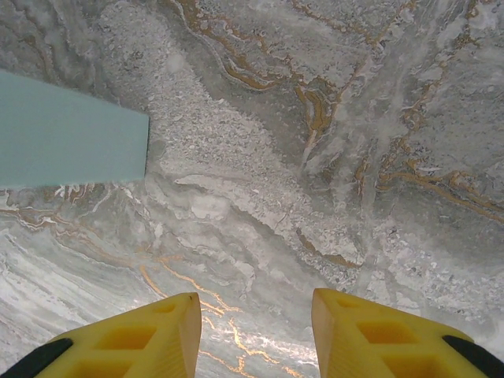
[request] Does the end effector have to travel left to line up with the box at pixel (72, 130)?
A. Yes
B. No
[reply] A. Yes
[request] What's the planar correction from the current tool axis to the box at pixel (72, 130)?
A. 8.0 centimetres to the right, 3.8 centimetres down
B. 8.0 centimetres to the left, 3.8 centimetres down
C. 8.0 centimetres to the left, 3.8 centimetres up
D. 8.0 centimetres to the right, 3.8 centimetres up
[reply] C. 8.0 centimetres to the left, 3.8 centimetres up
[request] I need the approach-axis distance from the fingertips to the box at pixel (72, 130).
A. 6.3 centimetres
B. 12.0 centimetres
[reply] A. 6.3 centimetres
